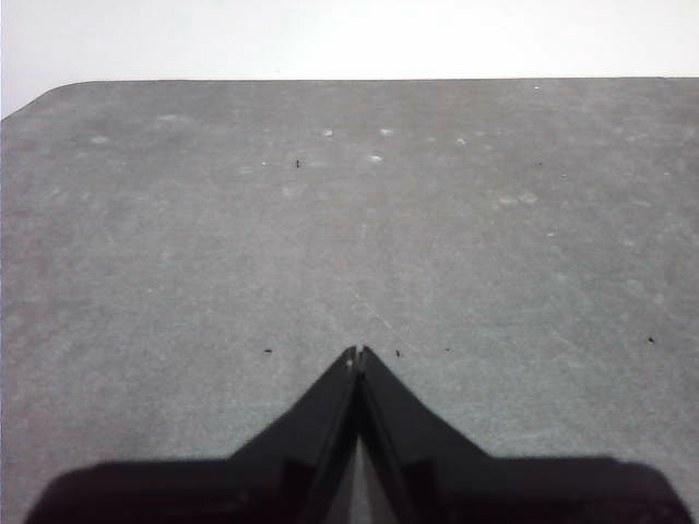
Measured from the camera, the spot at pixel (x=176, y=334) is 0.291 m away.
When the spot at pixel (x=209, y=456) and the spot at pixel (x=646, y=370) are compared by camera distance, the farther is the spot at pixel (x=646, y=370).
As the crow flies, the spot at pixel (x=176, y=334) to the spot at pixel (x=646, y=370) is 0.263 m.
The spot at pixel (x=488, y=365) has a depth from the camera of 0.272 m.
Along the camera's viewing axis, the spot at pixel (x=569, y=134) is 0.537 m out.
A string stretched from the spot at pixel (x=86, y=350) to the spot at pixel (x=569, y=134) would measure 0.496 m.
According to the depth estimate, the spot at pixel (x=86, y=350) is 0.280 m from the camera.
